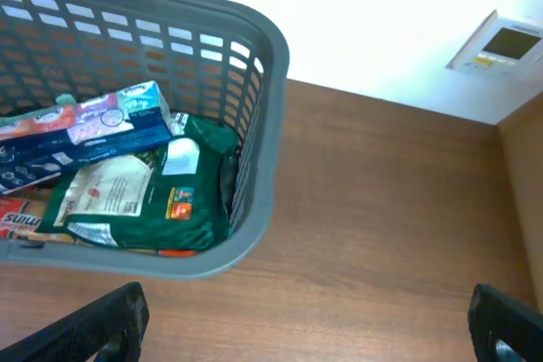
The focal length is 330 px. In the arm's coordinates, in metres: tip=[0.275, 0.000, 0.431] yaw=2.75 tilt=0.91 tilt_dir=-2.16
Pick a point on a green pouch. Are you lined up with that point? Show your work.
Green pouch: pixel (138, 201)
Going straight down, the gripper lands at: (236, 330)
Gap right in the picture ≈ -0.141 m
Gap up in the picture ≈ 0.141 m
Picture right, in the arm's axes = (cos(yaw), sin(yaw)) = (cos(2.75), sin(2.75)) = (-0.924, 0.382)
Picture up, in the arm's axes = (-sin(yaw), cos(yaw)) = (-0.382, -0.924)
Move = gap right * picture right + gap up * picture up = -0.141 * (-0.924, 0.382) + 0.141 * (-0.382, -0.924) = (0.076, -0.184) m
Goal = tip + move = (0.275, 0.000) + (0.076, -0.184) = (0.351, -0.184) m
Length of the move = sqrt(0.076^2 + (-0.184)^2) = 0.199 m
Lined up (within 0.02 m)? 0.199 >= 0.02, so no
